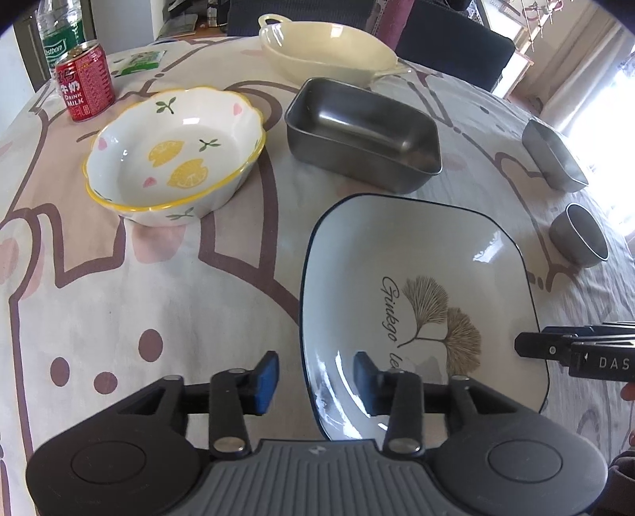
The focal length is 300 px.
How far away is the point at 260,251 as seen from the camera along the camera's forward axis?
0.213m

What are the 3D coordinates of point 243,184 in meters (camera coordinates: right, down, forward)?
(-0.061, -0.088, 0.233)

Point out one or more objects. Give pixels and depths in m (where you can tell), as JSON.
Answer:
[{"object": "large steel rectangular tray", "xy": [361, 131], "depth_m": 0.283}, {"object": "red milk can", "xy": [85, 81]}, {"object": "lemon-print bowl", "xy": [174, 155], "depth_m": 0.222}, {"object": "patterned tablecloth", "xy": [158, 301], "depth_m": 0.185}, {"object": "round steel bowl", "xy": [584, 234]}, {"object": "water bottle", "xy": [59, 28]}]

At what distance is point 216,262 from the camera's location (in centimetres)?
20.4

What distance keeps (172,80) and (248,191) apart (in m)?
0.233

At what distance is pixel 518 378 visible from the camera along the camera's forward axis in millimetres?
195

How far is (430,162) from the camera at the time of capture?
241mm

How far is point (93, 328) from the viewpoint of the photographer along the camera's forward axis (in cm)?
16.7

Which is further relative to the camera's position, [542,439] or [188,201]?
[188,201]

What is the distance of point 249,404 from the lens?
0.090m

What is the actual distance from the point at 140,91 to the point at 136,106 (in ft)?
0.389

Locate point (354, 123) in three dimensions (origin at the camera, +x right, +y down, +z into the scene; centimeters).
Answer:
(4.0, -17.8, 28.0)

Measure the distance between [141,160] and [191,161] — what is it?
1.96 inches

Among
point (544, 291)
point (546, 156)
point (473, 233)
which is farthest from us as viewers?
point (546, 156)

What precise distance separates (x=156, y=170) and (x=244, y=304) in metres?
0.145

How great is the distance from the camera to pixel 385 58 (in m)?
0.299

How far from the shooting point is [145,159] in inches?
8.46

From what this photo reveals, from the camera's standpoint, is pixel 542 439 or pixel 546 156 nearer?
pixel 542 439
